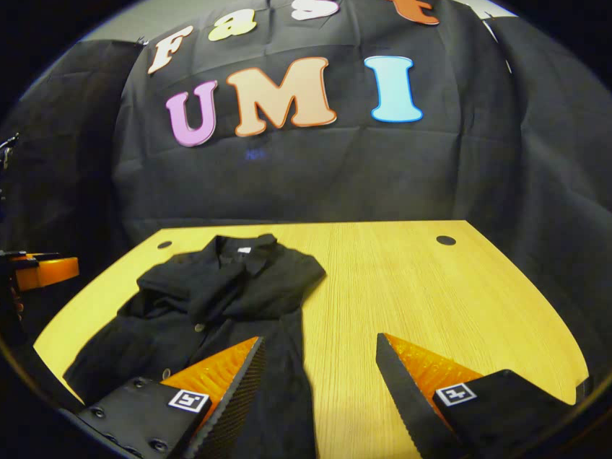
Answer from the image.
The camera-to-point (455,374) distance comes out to 7 cm.
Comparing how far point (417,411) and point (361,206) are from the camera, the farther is point (361,206).
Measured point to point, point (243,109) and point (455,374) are 95 cm apart.
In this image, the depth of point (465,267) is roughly 42 cm.
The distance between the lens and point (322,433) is 15 cm.
